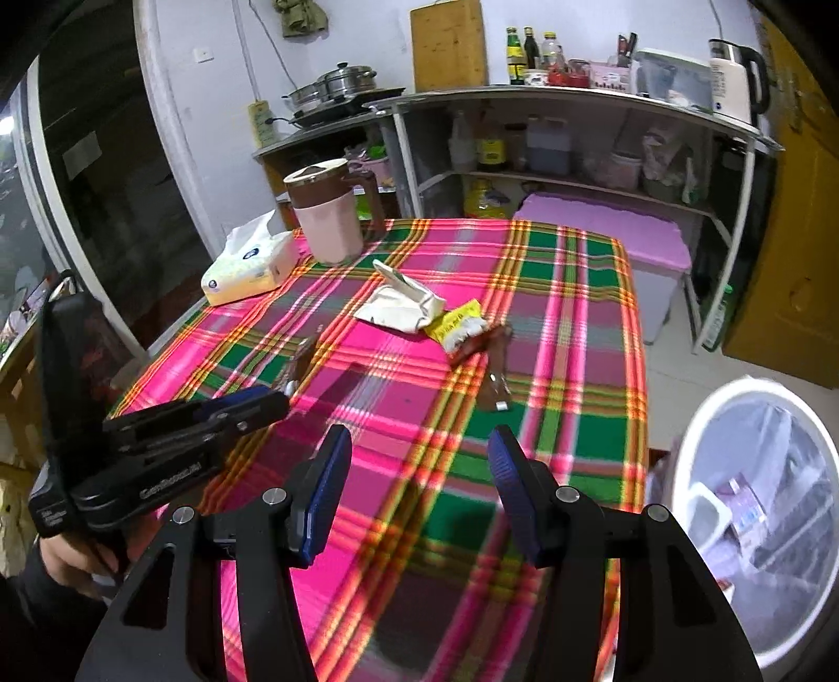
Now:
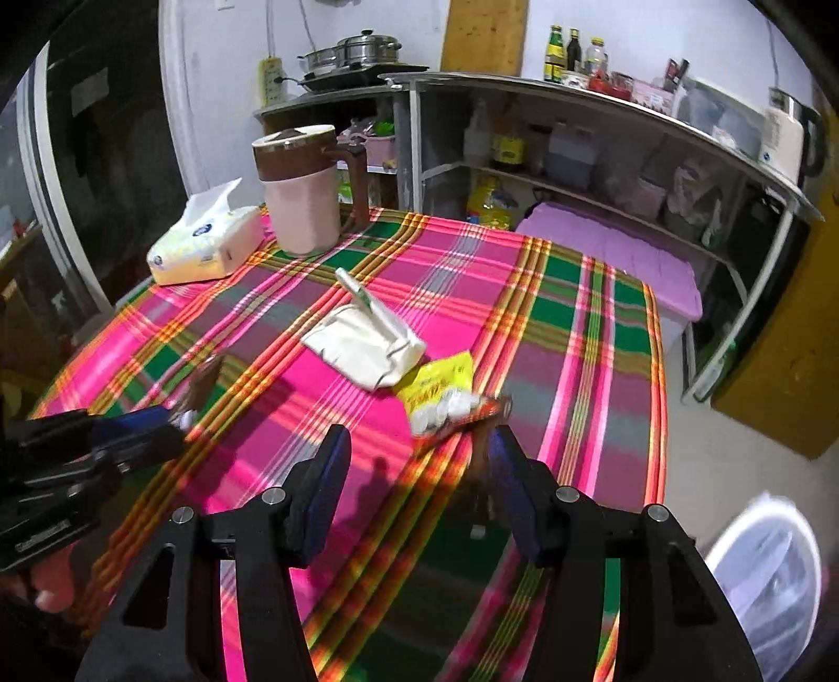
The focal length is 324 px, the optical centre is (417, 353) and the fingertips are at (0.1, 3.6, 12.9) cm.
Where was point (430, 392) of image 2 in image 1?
[453, 323]
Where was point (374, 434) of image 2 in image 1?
[419, 362]
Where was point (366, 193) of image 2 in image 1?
[380, 209]
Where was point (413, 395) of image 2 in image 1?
[441, 329]
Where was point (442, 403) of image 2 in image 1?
[462, 327]
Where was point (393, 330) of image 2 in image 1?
[421, 289]
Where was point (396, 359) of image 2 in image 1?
[426, 307]
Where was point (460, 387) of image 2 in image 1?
[473, 316]
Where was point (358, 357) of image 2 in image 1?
[399, 316]
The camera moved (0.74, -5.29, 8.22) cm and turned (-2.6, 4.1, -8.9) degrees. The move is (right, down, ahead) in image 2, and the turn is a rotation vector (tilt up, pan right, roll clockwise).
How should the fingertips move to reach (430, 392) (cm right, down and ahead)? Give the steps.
Match in image 1: (453, 323)
Lens distortion: small
With the camera's turn undone = (453, 323) rotated by (2.6, -4.1, 8.9) degrees = (435, 313)
Disparity in y = 313 - 392 = -79 px
Pixels from centre = 313 - 353 = -40 px
Depth = (focal length * move down - pixels from centre * move ahead) / disparity = (324 * (-5.29) - (-40) * 8.22) / (-79) = (-1713.96 - (-328.8)) / (-79) = -1385.16 / (-79) = 17.5 cm
Right of the camera = (x - centre x) * depth / focal length = (430 - 417) * 17.5 / 324 = 0.7 cm
Down from the camera = (y - centre y) * depth / focal length = (392 - 353) * 17.5 / 324 = 2.1 cm
From the fingertips = (right, down, depth) - fingertips = (0.7, 2.1, 17.5) - (0.1, 3.6, 12.9) = (0.6, -1.5, 4.6) cm
Between the fingers? no
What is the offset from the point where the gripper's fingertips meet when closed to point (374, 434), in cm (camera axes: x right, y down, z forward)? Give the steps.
Match in image 1: (419, 362)
Lens distortion: small
With the camera's turn undone = (419, 362) rotated by (2.6, -4.1, 8.9) degrees = (396, 346)
Disparity in y = 346 - 434 = -88 px
Pixels from centre = 346 - 353 = -7 px
Depth = (focal length * move down - pixels from centre * move ahead) / disparity = (324 * (-5.29) - (-7) * 8.22) / (-88) = (-1713.96 - (-57.54)) / (-88) = -1656.42 / (-88) = 18.8 cm
Right of the camera = (x - centre x) * depth / focal length = (374 - 417) * 18.8 / 324 = -2.5 cm
Down from the camera = (y - centre y) * depth / focal length = (434 - 353) * 18.8 / 324 = 4.7 cm
From the fingertips = (right, down, depth) - fingertips = (-2.5, 4.7, 18.8) - (0.1, 3.6, 12.9) = (-2.6, 1.1, 5.9) cm
Between the fingers? no
